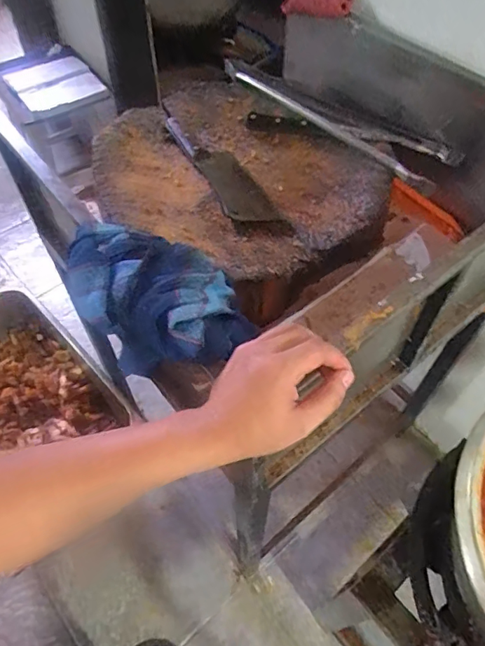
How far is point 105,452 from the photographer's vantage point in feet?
1.248

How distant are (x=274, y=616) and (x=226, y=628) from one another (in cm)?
11.8

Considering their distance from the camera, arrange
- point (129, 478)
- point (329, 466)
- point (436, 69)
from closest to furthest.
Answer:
1. point (129, 478)
2. point (436, 69)
3. point (329, 466)

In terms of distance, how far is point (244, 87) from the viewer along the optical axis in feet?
3.194

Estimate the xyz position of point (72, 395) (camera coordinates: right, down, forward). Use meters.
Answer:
(-0.379, 0.161, 1.087)

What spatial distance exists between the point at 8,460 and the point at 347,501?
1152 mm

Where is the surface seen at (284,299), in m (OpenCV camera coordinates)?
(0.066, -0.038, 0.767)

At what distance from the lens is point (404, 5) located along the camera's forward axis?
0.874 meters

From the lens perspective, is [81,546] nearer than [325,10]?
No

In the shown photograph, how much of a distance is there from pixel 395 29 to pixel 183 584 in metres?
1.326

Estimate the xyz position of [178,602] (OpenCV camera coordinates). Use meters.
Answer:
(-0.158, 0.689, 1.212)

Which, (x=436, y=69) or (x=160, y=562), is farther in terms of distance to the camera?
(x=160, y=562)

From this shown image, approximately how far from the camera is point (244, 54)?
2539mm

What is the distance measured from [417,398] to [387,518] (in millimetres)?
350

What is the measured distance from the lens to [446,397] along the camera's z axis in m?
1.260

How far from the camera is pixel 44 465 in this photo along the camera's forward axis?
1.218 feet

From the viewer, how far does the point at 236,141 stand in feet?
3.112

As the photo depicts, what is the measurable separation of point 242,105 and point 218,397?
0.764 metres

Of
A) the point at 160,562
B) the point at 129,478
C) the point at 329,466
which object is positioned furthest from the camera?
the point at 329,466

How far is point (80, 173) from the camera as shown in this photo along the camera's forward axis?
2.172 metres

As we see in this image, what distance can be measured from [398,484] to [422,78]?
1067 mm

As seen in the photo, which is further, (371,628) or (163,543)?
(163,543)

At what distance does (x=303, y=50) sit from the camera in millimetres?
986
